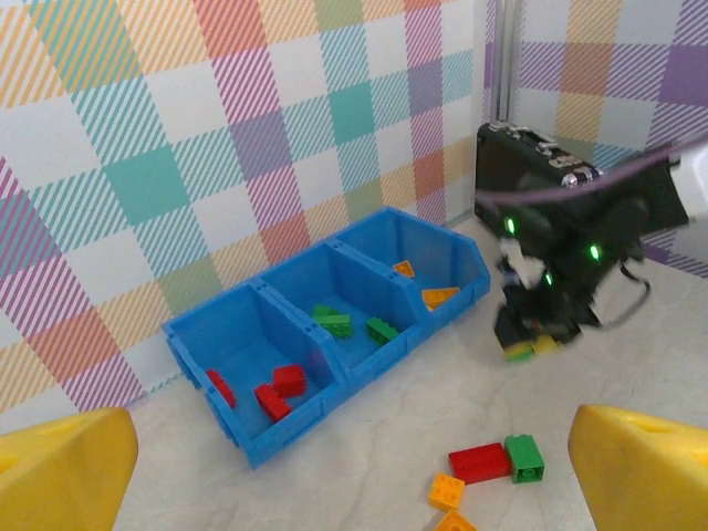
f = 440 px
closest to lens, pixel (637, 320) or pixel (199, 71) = pixel (199, 71)
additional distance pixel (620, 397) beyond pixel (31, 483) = 49.2 cm
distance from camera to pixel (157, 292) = 64.7 cm
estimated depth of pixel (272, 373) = 62.7 cm
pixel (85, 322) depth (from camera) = 59.9 cm
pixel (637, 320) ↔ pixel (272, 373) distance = 56.0 cm
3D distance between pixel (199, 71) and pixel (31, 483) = 59.9 cm
